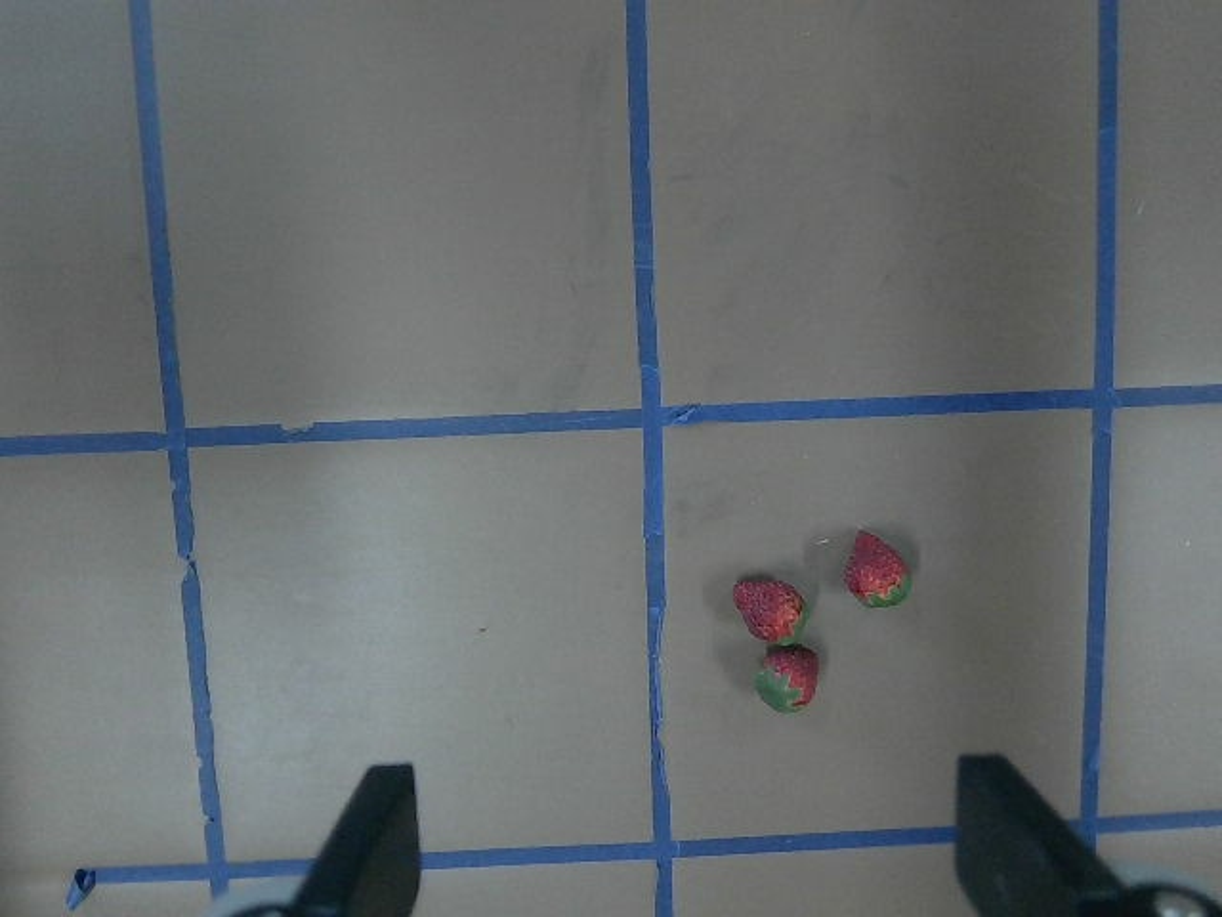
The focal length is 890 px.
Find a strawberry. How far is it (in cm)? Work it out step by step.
Position in the image: (875, 572)
Opposite edges: (852, 550), (902, 600)
Span in the image = sqrt((902 - 852)^2 + (600 - 550)^2) = 71 px
True span ≈ 3.4 cm
Depth = focal length * true span / span in the image = 890 * 3.4 / 71 = 42.6 cm
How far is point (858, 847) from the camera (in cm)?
49.2
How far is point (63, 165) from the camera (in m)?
0.433
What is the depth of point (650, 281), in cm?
44.9
